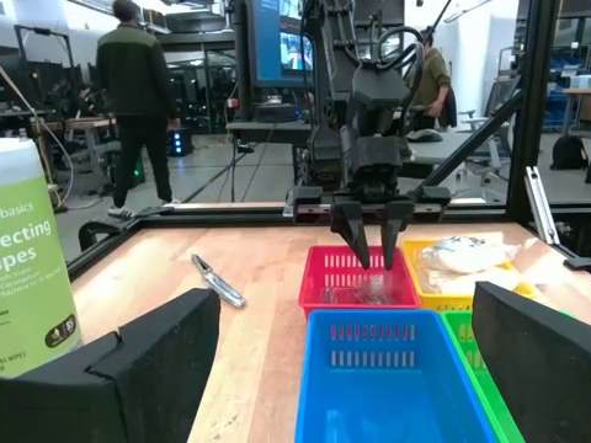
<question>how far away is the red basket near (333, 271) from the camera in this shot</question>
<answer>51.7 cm.</answer>
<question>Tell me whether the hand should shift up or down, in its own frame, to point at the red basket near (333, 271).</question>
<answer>Down.</answer>
